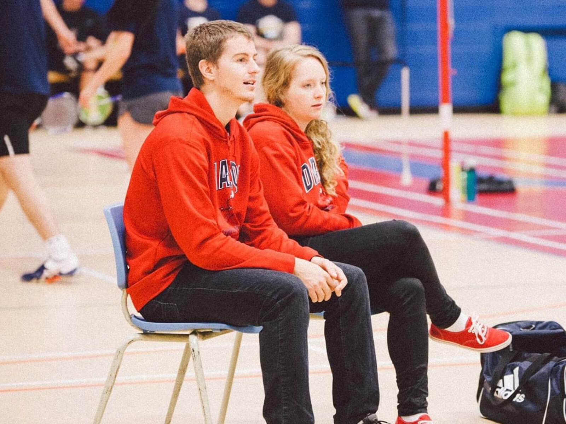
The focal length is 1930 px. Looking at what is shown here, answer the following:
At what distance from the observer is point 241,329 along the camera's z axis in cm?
567

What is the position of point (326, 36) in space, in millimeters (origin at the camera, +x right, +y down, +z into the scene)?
(686, -2773, 30469)

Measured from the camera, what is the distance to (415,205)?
15.3m

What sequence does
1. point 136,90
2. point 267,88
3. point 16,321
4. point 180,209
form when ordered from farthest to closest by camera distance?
point 136,90 → point 16,321 → point 267,88 → point 180,209

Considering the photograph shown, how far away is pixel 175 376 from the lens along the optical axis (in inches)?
307

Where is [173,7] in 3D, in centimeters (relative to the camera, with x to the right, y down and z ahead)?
(-68, -127, 1193)

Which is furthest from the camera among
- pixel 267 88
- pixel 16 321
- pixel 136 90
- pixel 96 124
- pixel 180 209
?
pixel 96 124

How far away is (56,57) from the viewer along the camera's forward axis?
88.1ft

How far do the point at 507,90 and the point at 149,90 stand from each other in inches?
750

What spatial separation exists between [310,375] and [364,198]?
8.52 meters

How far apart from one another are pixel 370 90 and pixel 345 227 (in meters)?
22.9

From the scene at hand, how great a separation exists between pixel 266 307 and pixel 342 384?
0.55 metres

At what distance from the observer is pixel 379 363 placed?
26.0 feet

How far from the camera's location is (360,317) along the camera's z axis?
5934mm

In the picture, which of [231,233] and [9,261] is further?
[9,261]

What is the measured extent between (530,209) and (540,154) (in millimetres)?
5913

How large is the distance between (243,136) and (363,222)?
25.5 ft

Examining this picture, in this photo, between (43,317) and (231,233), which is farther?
(43,317)

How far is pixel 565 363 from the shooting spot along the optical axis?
6.45 meters

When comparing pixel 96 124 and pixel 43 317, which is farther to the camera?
pixel 96 124

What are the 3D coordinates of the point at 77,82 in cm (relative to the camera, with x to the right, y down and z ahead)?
(-293, -185, 2745)

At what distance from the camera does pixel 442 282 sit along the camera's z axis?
10.6m

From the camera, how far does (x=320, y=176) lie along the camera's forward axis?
7.03 m
